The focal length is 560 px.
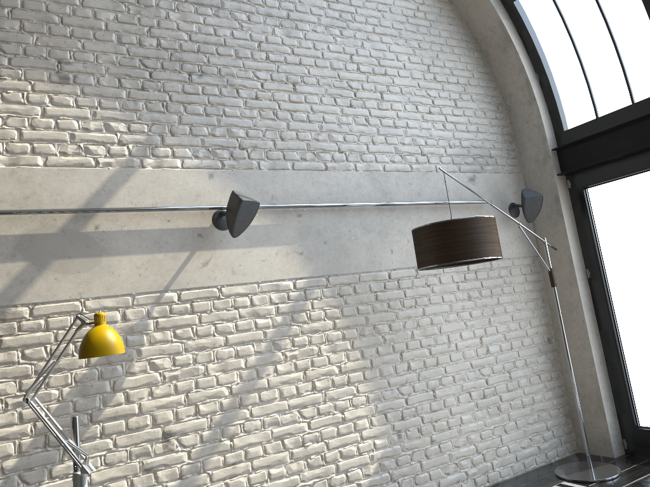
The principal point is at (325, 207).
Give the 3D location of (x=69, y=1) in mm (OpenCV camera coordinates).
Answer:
(-1623, -1307, 3569)

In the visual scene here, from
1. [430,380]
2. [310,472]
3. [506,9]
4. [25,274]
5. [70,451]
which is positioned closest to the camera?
[70,451]

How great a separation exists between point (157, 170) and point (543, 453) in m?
3.84

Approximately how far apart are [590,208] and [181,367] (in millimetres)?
3643

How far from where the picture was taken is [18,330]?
120 inches

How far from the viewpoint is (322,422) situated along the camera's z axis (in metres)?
3.77

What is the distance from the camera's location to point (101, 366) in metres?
3.20

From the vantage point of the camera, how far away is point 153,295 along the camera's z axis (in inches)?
135

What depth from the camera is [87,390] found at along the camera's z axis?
10.3ft

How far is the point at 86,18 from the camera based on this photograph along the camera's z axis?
361 centimetres

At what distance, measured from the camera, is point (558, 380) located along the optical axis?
495cm

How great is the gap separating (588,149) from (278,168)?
2.72 m

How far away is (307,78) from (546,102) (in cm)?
233

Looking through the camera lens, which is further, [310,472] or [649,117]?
[649,117]

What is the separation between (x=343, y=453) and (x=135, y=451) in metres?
1.37

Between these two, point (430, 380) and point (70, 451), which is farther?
point (430, 380)

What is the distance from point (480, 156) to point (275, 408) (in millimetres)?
2871

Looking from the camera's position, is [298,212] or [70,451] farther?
[298,212]

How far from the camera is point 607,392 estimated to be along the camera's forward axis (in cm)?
471

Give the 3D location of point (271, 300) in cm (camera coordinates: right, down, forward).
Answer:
(-36, 63, 379)

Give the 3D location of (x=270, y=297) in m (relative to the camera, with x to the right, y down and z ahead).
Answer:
(-0.37, 0.61, 3.79)

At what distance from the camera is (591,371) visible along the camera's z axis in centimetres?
475

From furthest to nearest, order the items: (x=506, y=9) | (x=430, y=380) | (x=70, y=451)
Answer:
(x=506, y=9) > (x=430, y=380) > (x=70, y=451)
